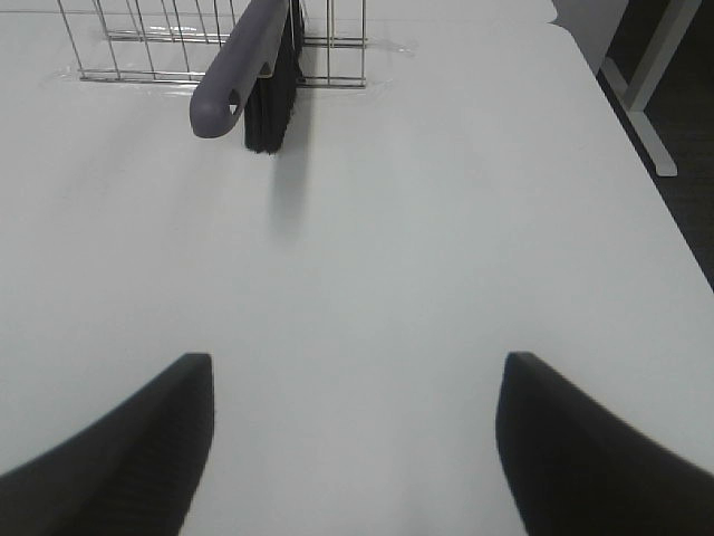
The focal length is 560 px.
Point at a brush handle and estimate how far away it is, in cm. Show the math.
Pixel: (247, 56)
Opposite edges: (219, 53), (256, 77)
Apparent span = √((256 − 219)² + (77 − 53)²) = 44 px
Real span ≈ 2.9 cm
Distance from the camera = focal length × real span ÷ apparent span = 560 × 2.9 ÷ 44 = 36.9 cm
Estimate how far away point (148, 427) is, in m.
0.085
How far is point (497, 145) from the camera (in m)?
0.546
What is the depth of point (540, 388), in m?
0.100
